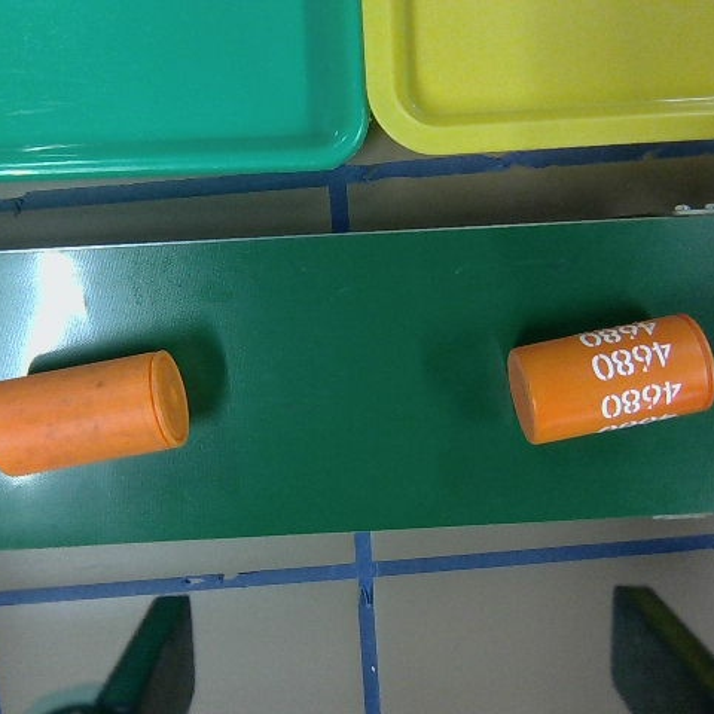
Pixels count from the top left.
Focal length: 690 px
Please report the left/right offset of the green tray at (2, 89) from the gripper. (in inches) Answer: 7.9 inches left
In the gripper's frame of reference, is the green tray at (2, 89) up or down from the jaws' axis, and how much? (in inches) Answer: 7.2 inches up
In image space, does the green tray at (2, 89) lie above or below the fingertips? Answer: above
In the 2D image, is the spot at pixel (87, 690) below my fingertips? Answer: yes
